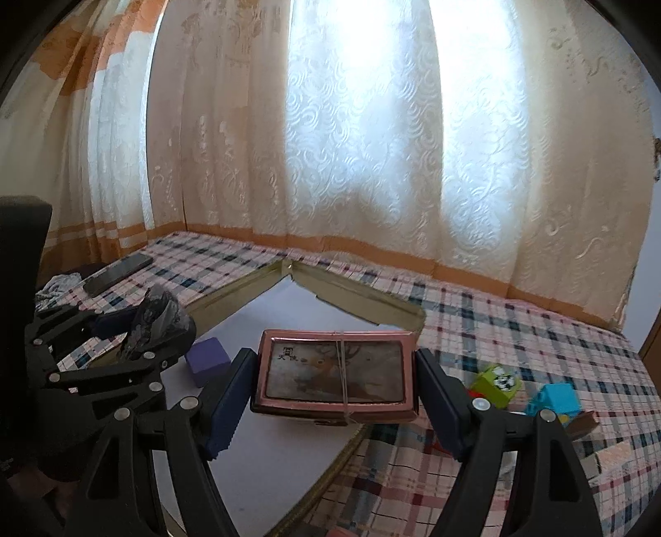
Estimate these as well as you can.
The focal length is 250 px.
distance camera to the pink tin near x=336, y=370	11 centimetres
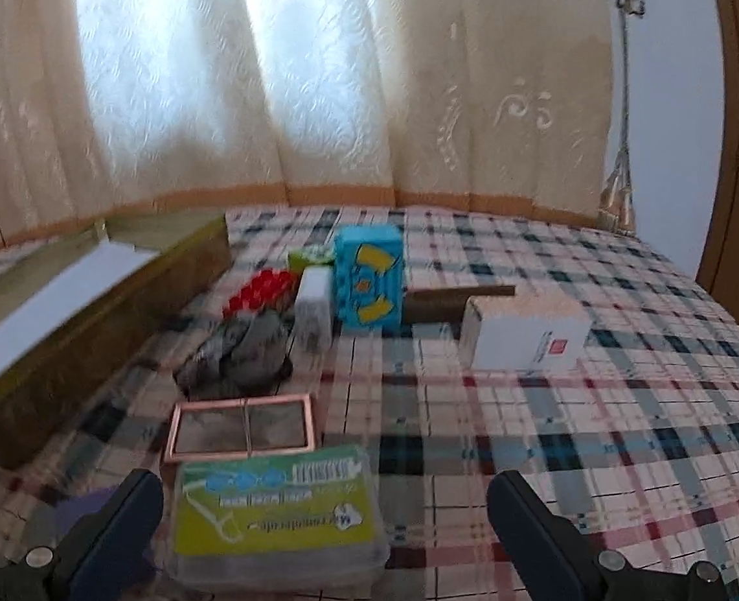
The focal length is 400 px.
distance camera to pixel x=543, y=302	23 centimetres
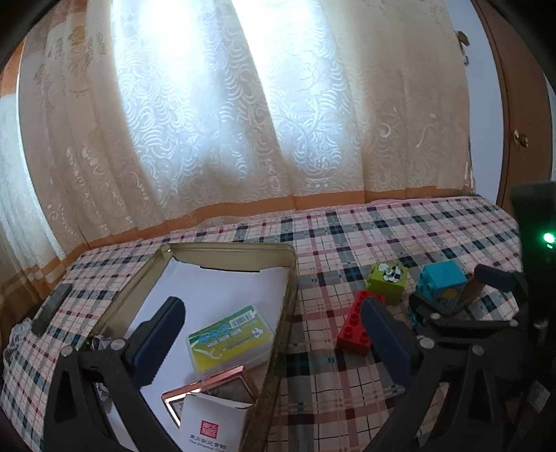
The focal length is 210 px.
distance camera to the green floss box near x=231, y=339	16 centimetres
